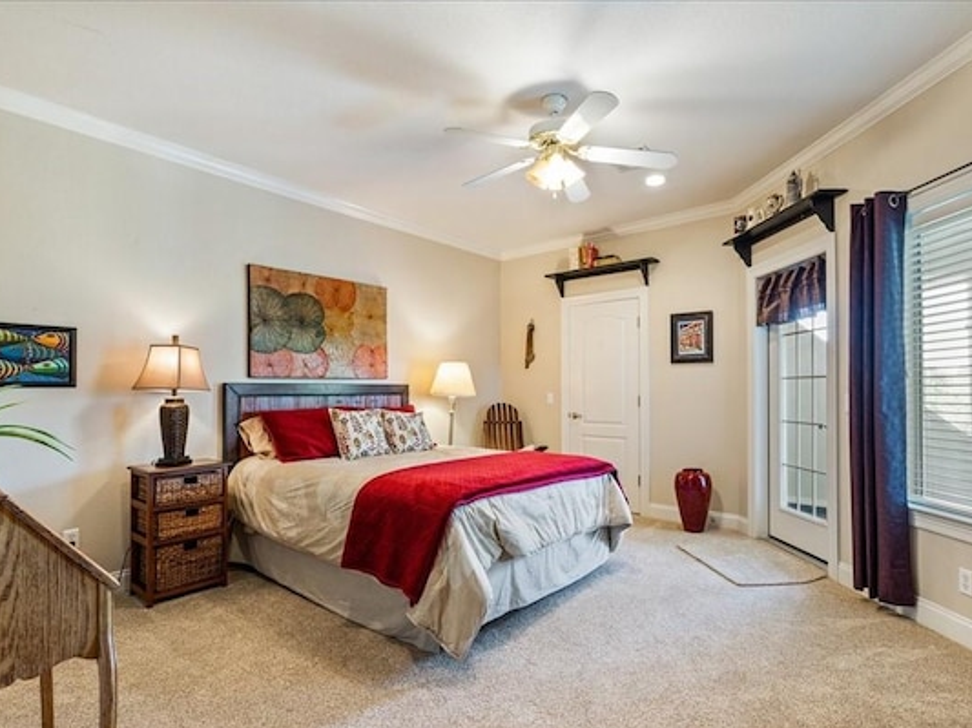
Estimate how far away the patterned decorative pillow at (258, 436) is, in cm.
366.4
